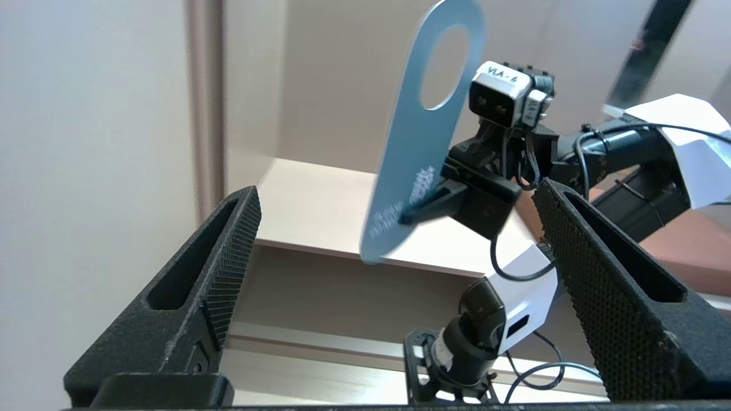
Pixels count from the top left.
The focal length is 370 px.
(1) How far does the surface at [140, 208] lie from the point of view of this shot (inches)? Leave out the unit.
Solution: 20.4
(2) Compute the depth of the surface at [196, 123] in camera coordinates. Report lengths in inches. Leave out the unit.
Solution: 24.9
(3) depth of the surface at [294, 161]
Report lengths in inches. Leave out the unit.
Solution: 43.8
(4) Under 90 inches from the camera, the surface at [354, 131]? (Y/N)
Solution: Y.
